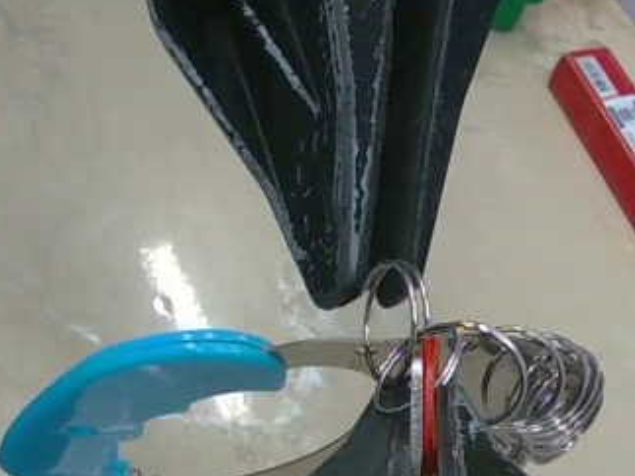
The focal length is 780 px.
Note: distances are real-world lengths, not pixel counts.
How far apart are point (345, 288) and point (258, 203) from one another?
1.496ft

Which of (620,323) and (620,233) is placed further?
(620,233)

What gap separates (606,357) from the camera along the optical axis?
567 mm

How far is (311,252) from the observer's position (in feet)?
0.49

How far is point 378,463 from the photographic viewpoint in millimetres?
98

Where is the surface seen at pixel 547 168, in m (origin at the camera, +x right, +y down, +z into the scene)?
(0.198, -0.060, 0.652)

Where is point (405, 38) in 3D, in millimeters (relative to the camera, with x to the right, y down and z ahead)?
(18, -40, 157)

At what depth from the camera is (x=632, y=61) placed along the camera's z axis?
731 millimetres

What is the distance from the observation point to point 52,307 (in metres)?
0.54

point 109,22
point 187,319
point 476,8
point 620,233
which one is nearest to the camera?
point 476,8

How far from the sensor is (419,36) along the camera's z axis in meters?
0.15

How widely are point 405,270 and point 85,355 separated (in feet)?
1.36

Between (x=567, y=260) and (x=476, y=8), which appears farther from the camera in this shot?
(x=567, y=260)

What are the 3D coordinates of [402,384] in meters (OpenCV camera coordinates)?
(0.014, 0.025, 0.130)

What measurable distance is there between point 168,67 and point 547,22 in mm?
357

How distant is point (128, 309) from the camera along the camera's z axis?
54.6 cm

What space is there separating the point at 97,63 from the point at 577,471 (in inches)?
18.93

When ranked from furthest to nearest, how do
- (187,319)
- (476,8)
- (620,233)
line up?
(620,233) → (187,319) → (476,8)

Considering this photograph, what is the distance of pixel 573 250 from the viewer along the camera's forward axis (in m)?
0.61

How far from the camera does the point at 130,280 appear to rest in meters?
0.56

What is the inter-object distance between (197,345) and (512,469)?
8.2 centimetres

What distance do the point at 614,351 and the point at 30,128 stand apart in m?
0.47
